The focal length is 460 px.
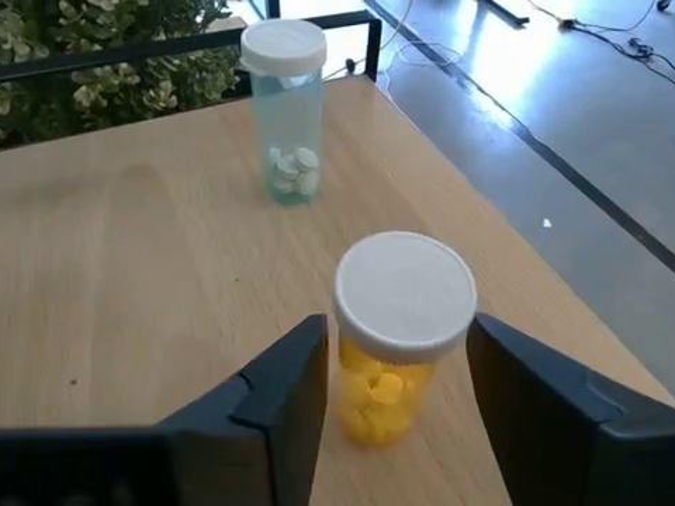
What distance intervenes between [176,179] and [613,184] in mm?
1916

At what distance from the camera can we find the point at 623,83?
7.174ft

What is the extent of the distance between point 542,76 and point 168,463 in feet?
8.365

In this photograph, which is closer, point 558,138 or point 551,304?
point 551,304

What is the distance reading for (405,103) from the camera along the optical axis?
199.3 cm

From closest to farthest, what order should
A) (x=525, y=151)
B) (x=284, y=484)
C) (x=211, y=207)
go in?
(x=284, y=484) < (x=211, y=207) < (x=525, y=151)

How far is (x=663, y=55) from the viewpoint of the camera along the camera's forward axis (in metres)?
2.398

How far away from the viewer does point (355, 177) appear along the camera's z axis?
19.0cm

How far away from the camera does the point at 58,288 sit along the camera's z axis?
152 mm

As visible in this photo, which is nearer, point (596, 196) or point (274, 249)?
point (274, 249)

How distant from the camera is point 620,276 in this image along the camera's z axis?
55.98 inches

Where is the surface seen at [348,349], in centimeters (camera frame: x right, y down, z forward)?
(0.2, 1.9, 9.2)

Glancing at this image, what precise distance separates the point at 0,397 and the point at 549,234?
1628mm

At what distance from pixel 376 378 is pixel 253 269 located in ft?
0.254

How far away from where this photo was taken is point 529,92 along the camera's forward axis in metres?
2.098

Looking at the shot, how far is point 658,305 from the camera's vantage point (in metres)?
1.355

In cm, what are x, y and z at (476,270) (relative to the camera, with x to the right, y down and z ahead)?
(5.0, 0.6, 16.2)
